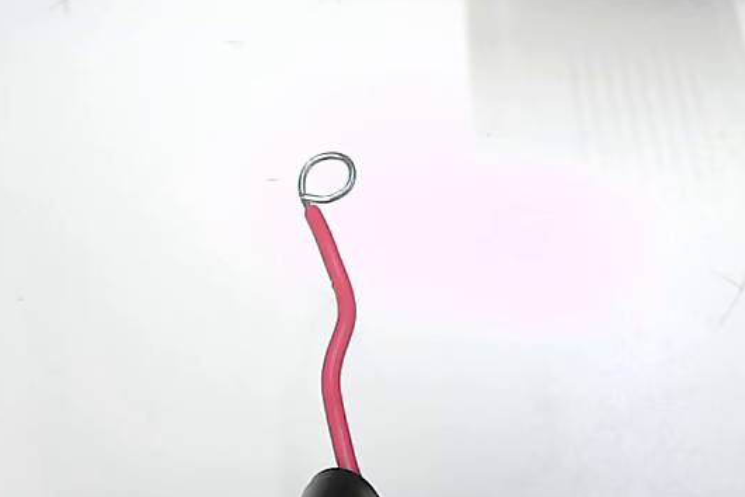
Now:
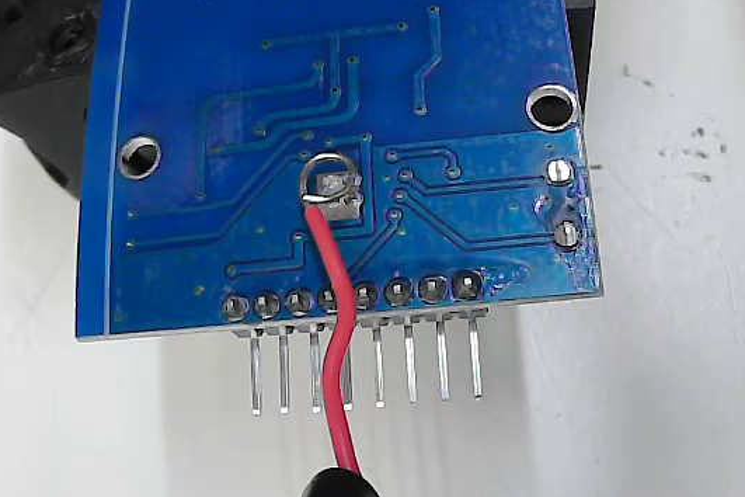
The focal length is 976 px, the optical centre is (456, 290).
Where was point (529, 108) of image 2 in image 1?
out of view
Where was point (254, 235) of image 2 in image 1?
out of view
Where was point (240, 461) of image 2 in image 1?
[542, 83]
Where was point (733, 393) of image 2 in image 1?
out of view
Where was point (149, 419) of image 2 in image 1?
[463, 53]
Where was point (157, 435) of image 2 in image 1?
[470, 64]
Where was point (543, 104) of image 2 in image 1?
out of view
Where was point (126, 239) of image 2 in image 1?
out of view
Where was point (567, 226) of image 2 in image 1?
out of view
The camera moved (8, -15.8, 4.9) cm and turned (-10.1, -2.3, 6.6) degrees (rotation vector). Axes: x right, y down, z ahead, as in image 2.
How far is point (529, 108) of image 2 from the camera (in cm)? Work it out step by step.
Same point in image 1: out of view, so can't triangulate
Estimated depth ~ 15.5 cm
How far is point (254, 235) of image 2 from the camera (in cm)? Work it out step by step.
Same point in image 1: out of view, so can't triangulate
Estimated depth ~ 15.4 cm
